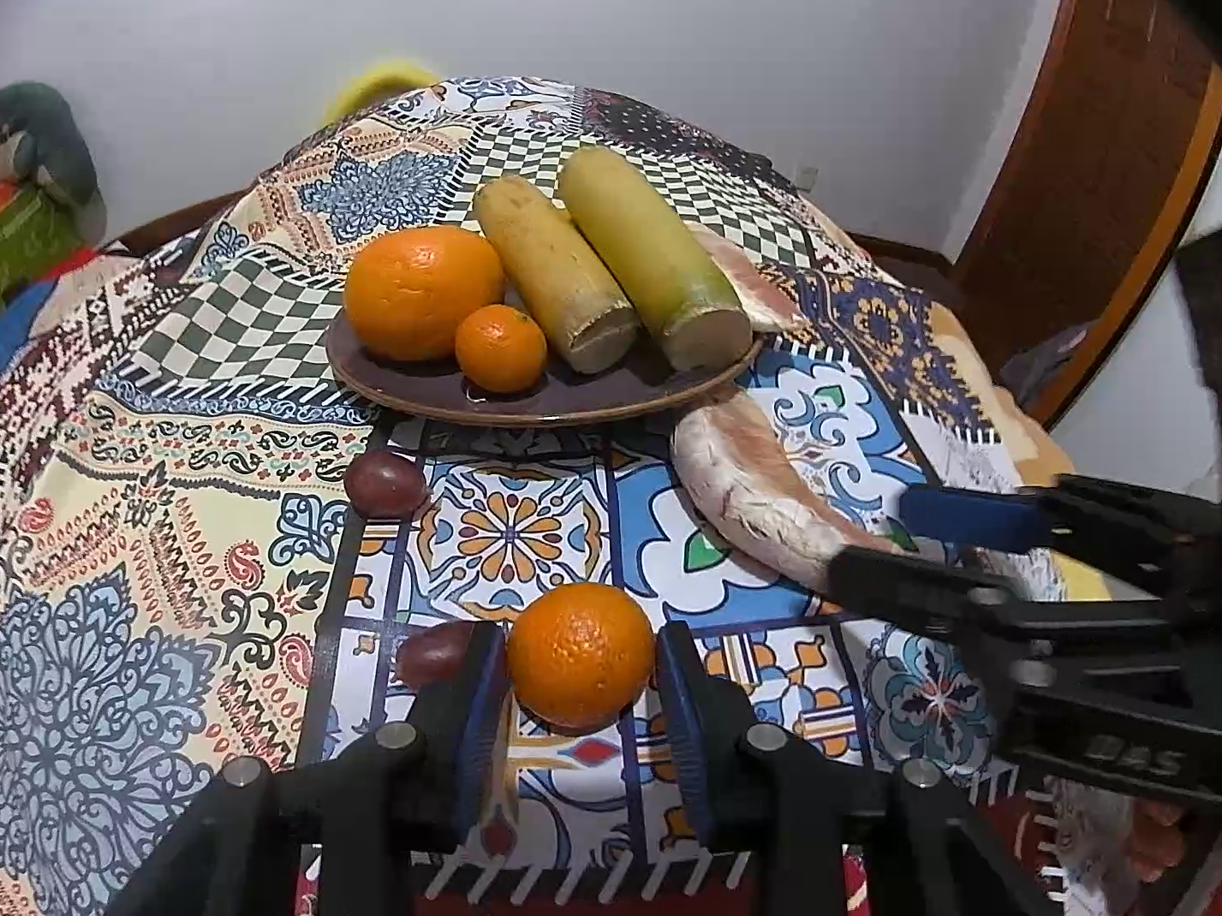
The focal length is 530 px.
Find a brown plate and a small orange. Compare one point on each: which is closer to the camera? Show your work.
Brown plate: pixel (352, 363), depth: about 19.1 cm
Small orange: pixel (581, 649), depth: about 11.2 cm
Comparison: 11.2 < 19.1
Answer: small orange
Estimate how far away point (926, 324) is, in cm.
28.6
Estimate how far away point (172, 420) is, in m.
0.166
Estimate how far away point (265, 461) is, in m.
0.165
